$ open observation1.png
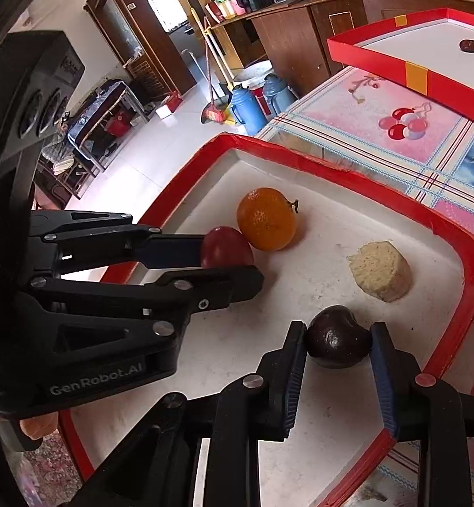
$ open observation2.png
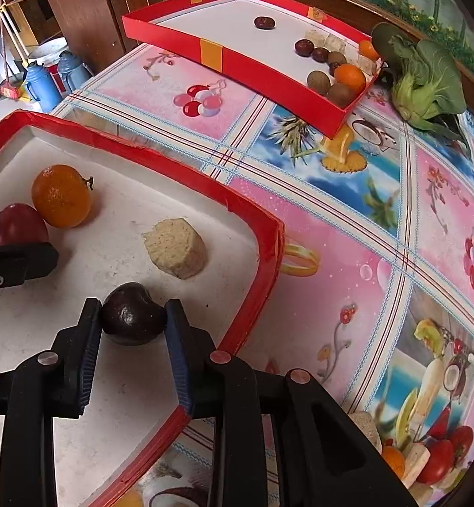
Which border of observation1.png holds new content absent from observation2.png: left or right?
Left.

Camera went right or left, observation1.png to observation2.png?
Right.

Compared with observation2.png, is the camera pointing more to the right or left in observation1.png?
Left.

